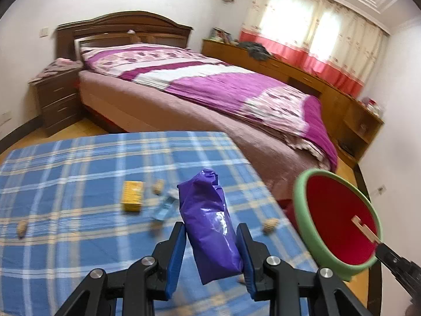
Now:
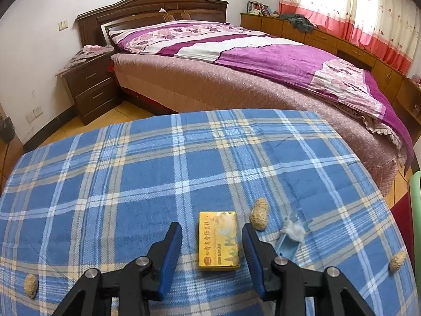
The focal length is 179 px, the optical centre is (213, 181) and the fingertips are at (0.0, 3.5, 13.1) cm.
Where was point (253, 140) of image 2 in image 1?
[166, 150]
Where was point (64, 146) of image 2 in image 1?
[47, 147]
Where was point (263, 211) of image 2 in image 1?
[161, 185]
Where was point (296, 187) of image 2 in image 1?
[186, 175]
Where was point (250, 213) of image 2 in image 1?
[153, 186]
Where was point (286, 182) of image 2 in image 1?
[179, 172]
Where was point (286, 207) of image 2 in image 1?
[175, 184]
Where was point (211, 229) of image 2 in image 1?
[128, 188]
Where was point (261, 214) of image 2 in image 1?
[159, 186]
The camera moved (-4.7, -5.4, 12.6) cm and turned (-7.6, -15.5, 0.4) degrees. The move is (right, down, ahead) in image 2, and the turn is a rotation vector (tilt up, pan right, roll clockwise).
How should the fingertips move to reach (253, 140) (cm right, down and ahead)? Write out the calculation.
In image 1: (166, 150)
Lens distortion: too large to triangulate
Depth by eye ≈ 20.1 cm
Right of the camera ≈ 4.7 cm
Down from the camera ≈ -4.7 cm
From the fingertips = (right, down, depth) - fingertips = (4.7, -4.7, 20.1) - (0.0, 3.5, 13.1) = (4.7, -8.2, 7.0) cm
Would the fingertips close on that exact spot? no
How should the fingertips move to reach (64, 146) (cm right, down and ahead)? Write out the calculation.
In image 1: (47, 147)
Lens distortion: too large to triangulate
Depth by eye ≈ 19.2 cm
Right of the camera ≈ -22.1 cm
Down from the camera ≈ -5.2 cm
From the fingertips = (right, down, depth) - fingertips = (-22.1, -5.2, 19.2) - (0.0, 3.5, 13.1) = (-22.1, -8.7, 6.1) cm
Would the fingertips close on that exact spot? no
